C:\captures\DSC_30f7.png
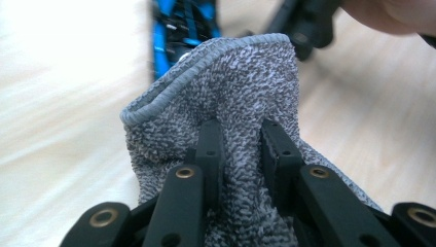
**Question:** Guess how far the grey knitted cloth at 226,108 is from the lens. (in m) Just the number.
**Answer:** 0.09

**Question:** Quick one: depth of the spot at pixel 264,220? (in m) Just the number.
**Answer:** 0.08

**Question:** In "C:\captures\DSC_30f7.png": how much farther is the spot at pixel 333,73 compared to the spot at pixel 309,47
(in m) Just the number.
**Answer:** 0.11

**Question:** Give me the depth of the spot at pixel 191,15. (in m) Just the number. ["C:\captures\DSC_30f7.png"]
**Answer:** 0.20

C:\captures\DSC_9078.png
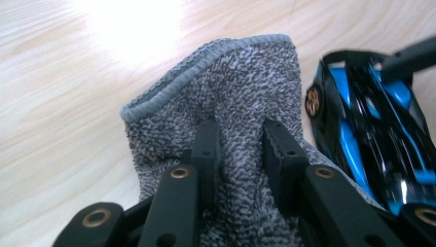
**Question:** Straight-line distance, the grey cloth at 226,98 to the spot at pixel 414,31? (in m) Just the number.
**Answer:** 0.25

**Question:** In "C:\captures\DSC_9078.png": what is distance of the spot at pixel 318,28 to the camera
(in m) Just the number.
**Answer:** 0.21

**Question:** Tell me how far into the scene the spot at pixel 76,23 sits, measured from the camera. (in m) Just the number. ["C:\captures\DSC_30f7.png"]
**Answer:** 0.21

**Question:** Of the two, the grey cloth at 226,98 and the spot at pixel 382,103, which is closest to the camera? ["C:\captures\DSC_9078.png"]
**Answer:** grey cloth at 226,98

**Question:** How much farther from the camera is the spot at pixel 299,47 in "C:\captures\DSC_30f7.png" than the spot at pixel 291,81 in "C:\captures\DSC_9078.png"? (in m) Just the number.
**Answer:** 0.04

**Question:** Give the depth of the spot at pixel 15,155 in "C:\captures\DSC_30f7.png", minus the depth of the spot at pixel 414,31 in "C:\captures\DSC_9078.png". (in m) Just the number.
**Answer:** -0.08

